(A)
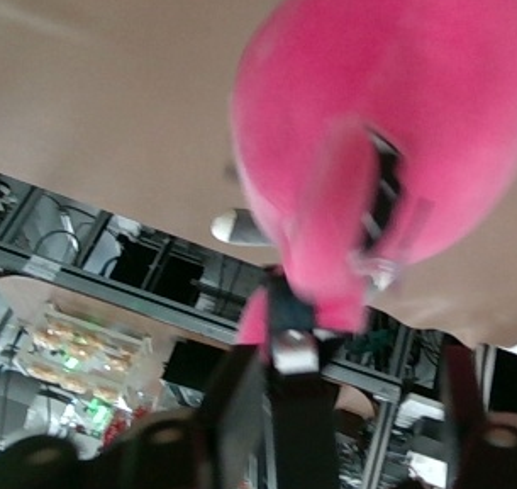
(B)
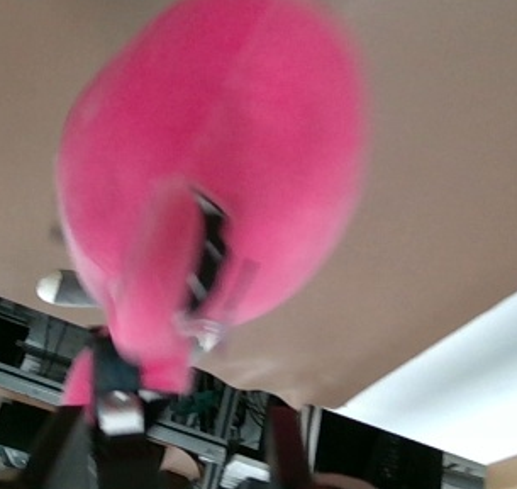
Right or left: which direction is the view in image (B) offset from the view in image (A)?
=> right
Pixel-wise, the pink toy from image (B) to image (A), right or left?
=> right
